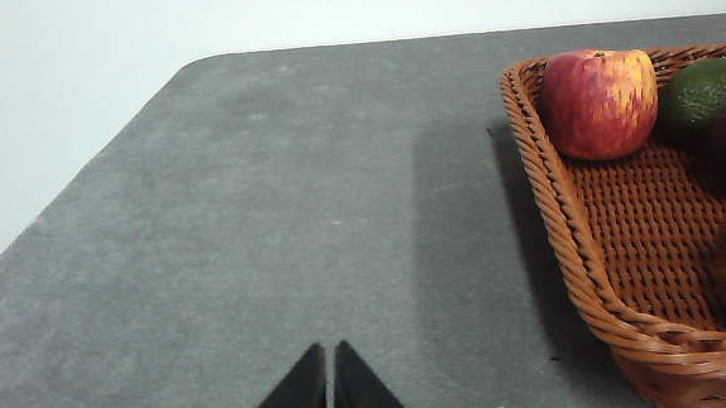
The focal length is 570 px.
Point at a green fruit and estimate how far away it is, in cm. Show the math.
Position in the image: (693, 97)
Edges: (690, 65), (690, 147)
Size in pixels = 147 - 65 = 82 px
Actual size ≈ 5.2 cm
Depth = focal length × actual size / size in pixels = 570 × 5.2 / 82 = 36.1 cm
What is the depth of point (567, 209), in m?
0.255
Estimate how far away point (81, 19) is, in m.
0.735
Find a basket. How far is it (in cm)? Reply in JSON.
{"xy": [631, 221], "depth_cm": 32.4}
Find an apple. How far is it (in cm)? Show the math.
Position in the image: (597, 94)
Edges: (598, 49), (598, 159)
Size in pixels = 159 - 49 = 110 px
Actual size ≈ 6.7 cm
Depth = focal length × actual size / size in pixels = 570 × 6.7 / 110 = 34.7 cm
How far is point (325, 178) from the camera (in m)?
0.428
